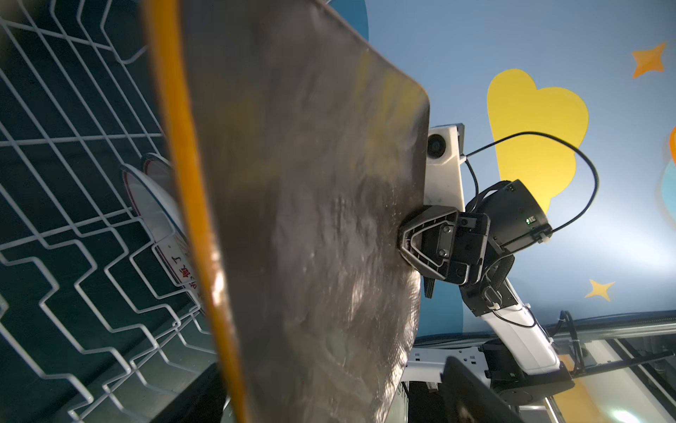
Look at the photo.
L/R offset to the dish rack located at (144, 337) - Left by 21.8 centimeters.
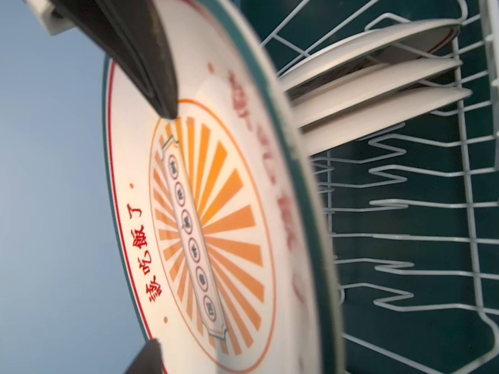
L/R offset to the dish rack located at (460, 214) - Right by 20.8 centimeters.
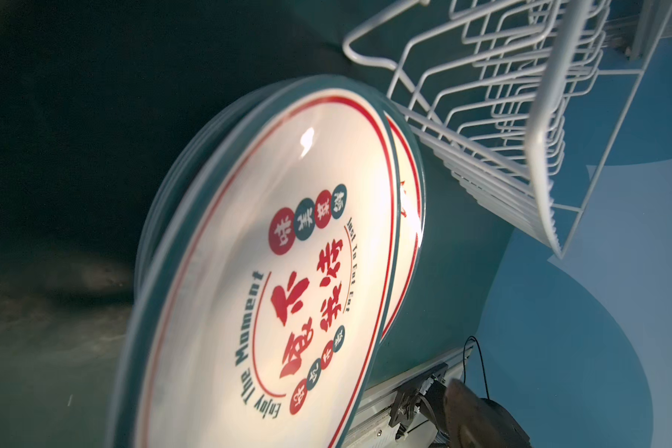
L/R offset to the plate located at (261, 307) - Left by 3.3 centimeters.
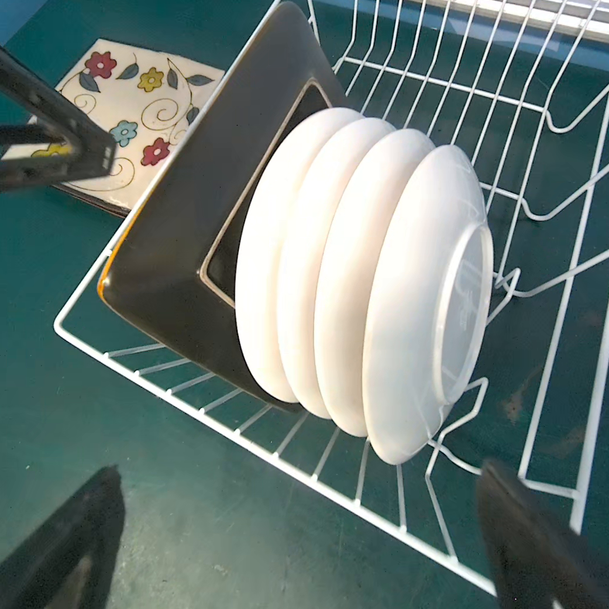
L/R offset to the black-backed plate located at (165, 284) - Left by 6.0 centimeters.
